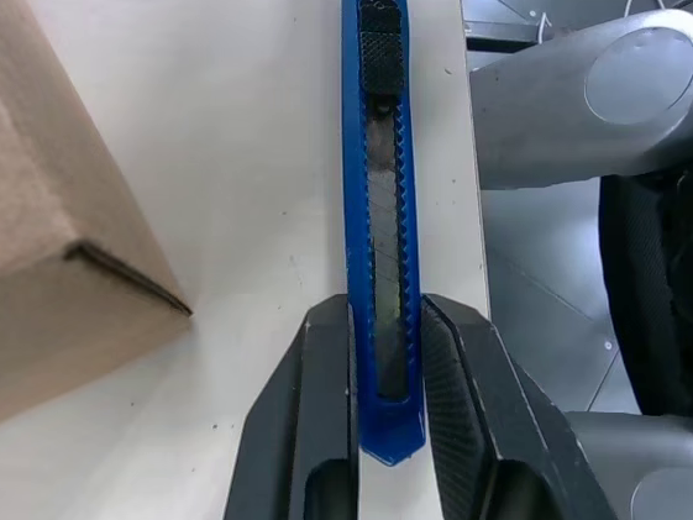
(1) Is the spot at (243, 77) farther from the camera than the spot at (150, 488)?
[A] Yes
[B] No
Solution: [A]
(2) Is the spot at (93, 487) farther from the camera than the spot at (683, 495)?
[A] Yes
[B] No
Solution: [B]
(3) Is the spot at (456, 63) farther from the camera than the spot at (598, 85)?
[A] No
[B] Yes
Solution: [A]
(4) Quick one: depth of the spot at (670, 130)?
[A] 0.59 m
[B] 0.13 m
[C] 1.24 m
[D] 0.28 m
Solution: [D]
(5) What's the spatial distance between the spot at (683, 495) and the spot at (456, 63)?
[A] 0.15 m
[B] 0.24 m
Solution: [B]
